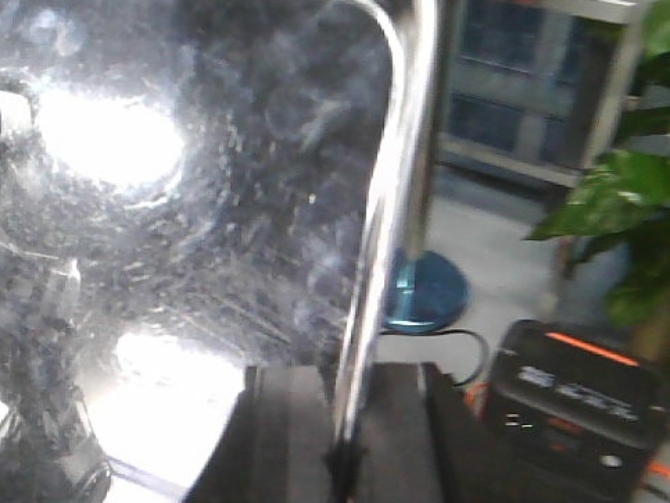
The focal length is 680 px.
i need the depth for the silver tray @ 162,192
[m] 0.176
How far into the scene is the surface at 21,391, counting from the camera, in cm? 18.0
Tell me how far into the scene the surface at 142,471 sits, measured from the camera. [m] 0.169
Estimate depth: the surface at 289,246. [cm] 16.2
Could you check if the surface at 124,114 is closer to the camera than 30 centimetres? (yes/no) Yes
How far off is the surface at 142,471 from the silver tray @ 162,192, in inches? 2.7
